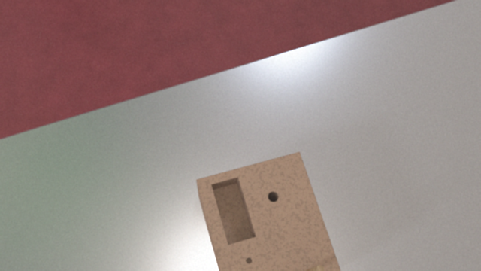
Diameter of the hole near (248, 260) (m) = 0.004 m
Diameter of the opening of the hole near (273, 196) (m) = 0.008 m
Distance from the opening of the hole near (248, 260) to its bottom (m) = 0.006 m
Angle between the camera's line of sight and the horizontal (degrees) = 70°
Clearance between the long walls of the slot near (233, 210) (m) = 0.020 m
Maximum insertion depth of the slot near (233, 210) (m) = 0.019 m
